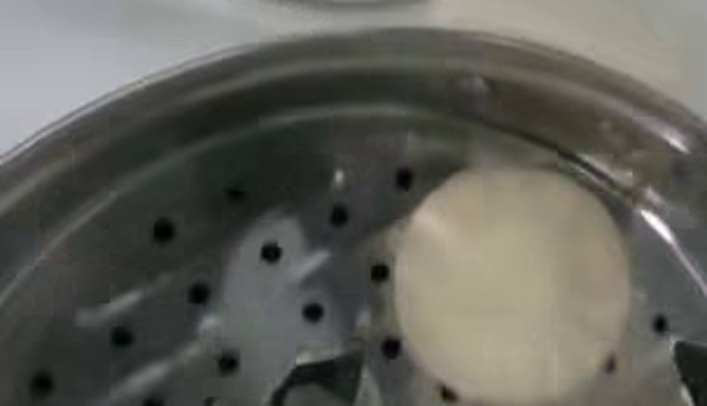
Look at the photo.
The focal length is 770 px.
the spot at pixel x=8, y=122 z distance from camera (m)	0.399
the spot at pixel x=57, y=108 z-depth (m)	0.402
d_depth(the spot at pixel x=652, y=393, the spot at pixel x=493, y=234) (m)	0.036
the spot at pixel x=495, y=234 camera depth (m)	0.226
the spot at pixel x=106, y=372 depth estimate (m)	0.247
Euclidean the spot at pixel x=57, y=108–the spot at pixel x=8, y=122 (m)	0.022
